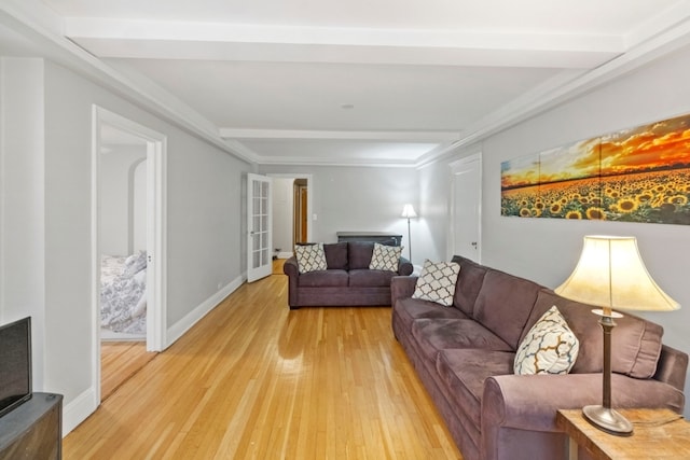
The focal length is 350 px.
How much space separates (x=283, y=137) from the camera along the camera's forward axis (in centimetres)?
476

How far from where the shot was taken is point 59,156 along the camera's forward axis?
6.99 feet

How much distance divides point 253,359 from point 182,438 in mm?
1143

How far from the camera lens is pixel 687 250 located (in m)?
1.97

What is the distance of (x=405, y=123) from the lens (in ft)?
14.1

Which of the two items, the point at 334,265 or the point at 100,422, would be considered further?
the point at 334,265

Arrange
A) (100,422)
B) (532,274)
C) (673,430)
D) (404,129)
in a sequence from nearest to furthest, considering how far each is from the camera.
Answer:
(673,430) < (100,422) < (532,274) < (404,129)

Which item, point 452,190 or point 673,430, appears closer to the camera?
point 673,430

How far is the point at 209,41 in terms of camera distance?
6.59ft

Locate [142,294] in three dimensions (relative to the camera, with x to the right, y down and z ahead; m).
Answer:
(-2.15, 0.69, 3.75)

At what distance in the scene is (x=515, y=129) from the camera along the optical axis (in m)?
3.71

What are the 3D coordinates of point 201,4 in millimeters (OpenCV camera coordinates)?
(-741, -1159, 1817)

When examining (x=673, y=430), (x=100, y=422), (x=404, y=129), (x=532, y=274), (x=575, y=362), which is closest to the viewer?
(x=673, y=430)

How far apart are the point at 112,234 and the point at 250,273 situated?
223 cm

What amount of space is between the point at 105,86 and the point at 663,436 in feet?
12.0

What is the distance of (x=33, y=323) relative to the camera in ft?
6.61

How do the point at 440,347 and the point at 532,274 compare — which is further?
the point at 532,274

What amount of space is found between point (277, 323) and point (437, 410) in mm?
2367

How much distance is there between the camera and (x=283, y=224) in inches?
373

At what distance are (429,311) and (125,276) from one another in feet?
10.9

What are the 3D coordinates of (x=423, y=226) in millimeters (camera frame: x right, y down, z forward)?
(1570, -65, 7094)

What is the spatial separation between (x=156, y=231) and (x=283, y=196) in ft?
20.2

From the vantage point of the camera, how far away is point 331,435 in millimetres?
2164
